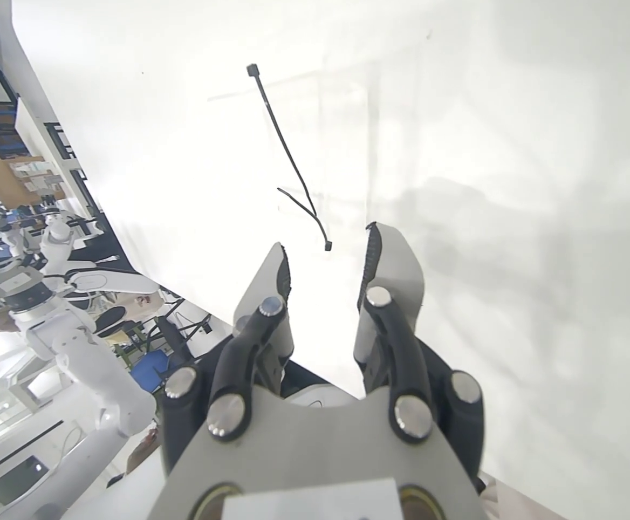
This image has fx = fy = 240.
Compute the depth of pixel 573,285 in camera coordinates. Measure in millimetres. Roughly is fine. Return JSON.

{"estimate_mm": 98}

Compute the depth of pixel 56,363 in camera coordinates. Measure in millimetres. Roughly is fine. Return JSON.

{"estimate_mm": 650}

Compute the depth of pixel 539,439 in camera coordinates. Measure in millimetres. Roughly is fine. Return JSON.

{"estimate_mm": 141}

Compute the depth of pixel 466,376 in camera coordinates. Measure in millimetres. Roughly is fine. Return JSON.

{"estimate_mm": 68}

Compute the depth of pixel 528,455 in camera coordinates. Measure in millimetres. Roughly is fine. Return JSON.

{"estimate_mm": 151}

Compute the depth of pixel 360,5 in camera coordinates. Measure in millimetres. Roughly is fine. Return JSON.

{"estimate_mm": 108}

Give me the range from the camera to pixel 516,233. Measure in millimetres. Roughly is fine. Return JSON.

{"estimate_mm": 103}

